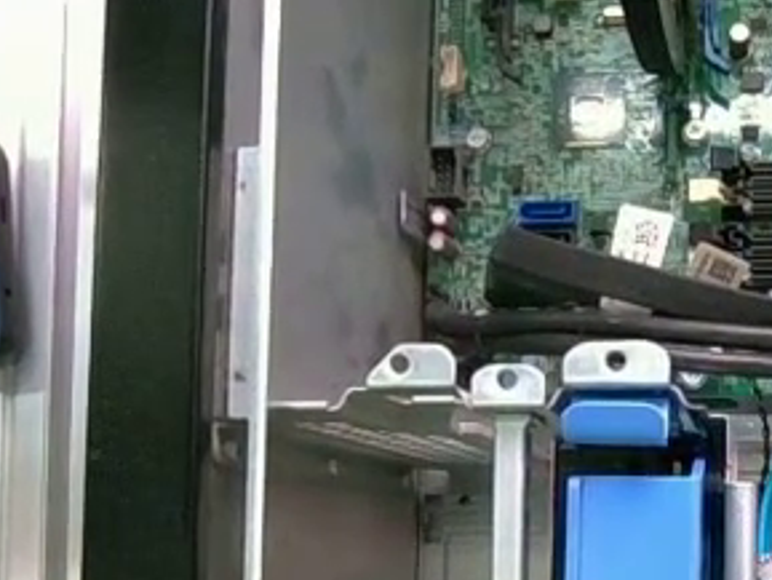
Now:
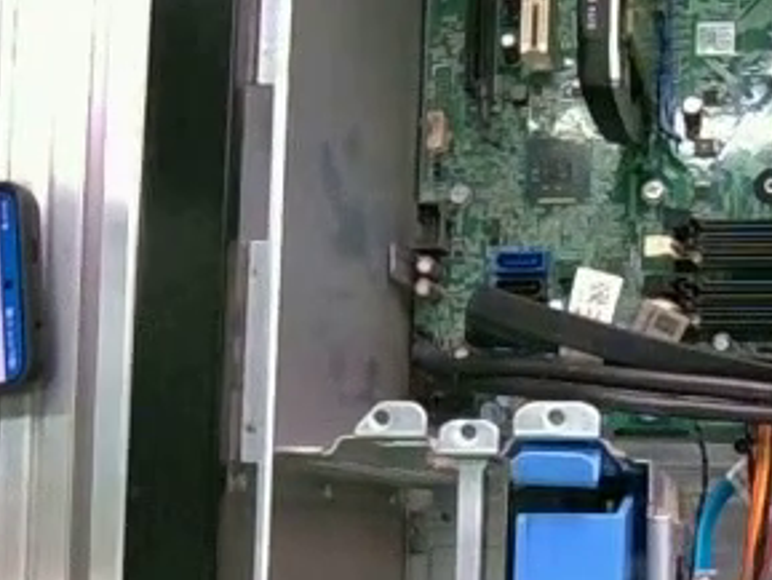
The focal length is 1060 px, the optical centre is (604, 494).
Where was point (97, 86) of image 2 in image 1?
[73, 29]
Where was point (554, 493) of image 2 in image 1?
[613, 453]
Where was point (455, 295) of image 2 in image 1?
[473, 251]
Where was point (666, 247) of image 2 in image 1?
[713, 191]
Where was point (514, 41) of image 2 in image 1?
out of view
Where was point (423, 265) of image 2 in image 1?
[437, 217]
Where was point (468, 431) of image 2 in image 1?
[507, 379]
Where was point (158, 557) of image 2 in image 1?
[126, 534]
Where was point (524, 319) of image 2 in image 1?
[558, 267]
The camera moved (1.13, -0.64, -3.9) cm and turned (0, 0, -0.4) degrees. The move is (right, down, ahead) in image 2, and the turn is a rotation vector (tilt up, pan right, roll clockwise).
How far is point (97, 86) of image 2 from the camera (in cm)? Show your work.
In image 1: (73, 29)
Lens distortion: too large to triangulate
Depth ≈ 40.2 cm
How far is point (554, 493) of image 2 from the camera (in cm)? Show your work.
In image 1: (613, 453)
Lens distortion: small
Without the rotation = (613, 453) rotated by (0, 0, 0.4) degrees = (613, 453)
Parallax in x = 613 - 554 = 59 px
Pixels from centre = 613 - 604 = 9 px
Depth = (focal length * move right - pixels from centre * move ahead) / parallax = (1060 * 1.13 - 9 * (-3.9)) / 59 = (1197.8 - (-35.1)) / 59 = 1232.9 / 59 = 20.9 cm
